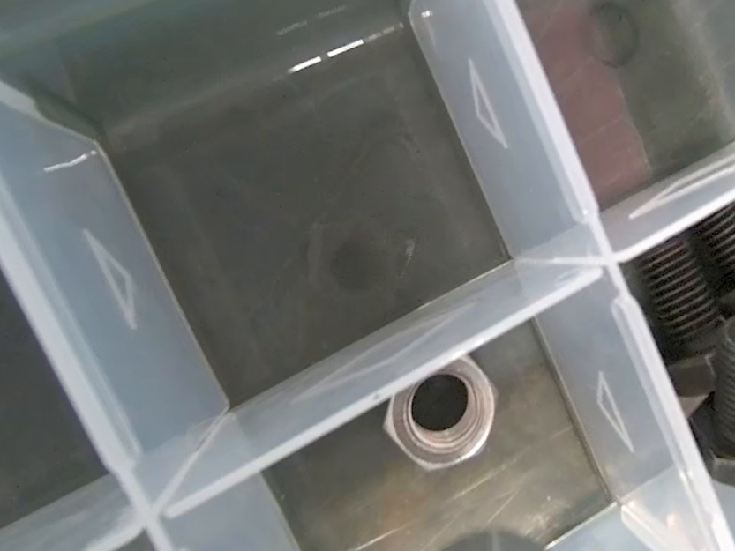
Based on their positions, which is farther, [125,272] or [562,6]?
[562,6]

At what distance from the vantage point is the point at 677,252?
0.128 meters

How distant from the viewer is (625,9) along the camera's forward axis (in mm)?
142

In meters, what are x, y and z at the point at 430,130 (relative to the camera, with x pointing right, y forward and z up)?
(0.016, 0.140, 0.032)

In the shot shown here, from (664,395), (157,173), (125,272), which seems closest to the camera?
(664,395)

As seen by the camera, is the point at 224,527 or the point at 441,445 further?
the point at 441,445

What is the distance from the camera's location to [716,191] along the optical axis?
0.091m

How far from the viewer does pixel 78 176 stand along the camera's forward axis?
11.7 cm

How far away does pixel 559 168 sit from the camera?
0.288 feet

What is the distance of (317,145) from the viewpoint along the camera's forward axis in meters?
0.140

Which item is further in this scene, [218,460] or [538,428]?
[538,428]

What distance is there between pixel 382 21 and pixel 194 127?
47mm

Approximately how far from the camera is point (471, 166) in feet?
0.456

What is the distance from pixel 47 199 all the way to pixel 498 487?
10.7cm

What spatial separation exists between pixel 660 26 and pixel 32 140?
0.455 feet

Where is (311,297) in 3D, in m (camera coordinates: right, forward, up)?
(-0.011, 0.141, -0.005)

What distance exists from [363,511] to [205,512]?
5.1cm

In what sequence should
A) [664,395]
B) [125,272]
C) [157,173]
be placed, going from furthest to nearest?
[157,173], [125,272], [664,395]

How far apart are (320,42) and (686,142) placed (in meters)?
0.095

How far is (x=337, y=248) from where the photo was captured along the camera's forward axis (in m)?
0.141

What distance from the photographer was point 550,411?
142 millimetres

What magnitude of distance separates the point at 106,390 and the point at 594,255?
0.237 feet

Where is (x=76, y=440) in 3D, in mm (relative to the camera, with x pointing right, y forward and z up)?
(-59, 140, -32)
